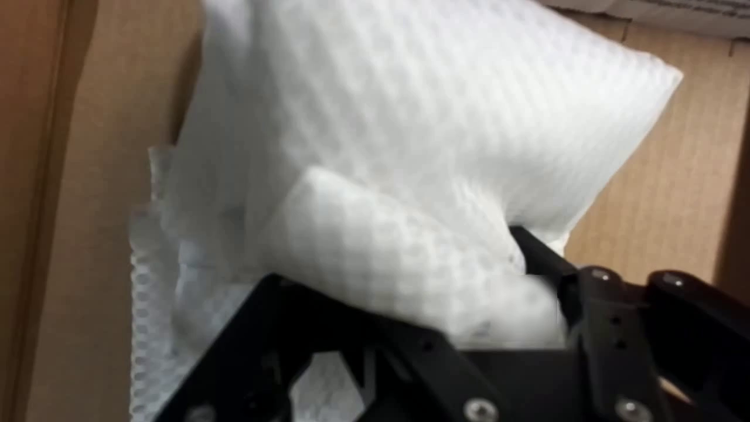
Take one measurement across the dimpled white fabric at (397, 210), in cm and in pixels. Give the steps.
True span ≈ 16.9 cm
Endpoints: (145, 210), (585, 210)
Apparent span = 585 - 145 = 440 px
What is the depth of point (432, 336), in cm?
9.2
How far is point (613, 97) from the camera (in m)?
0.13
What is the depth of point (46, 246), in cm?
18.4
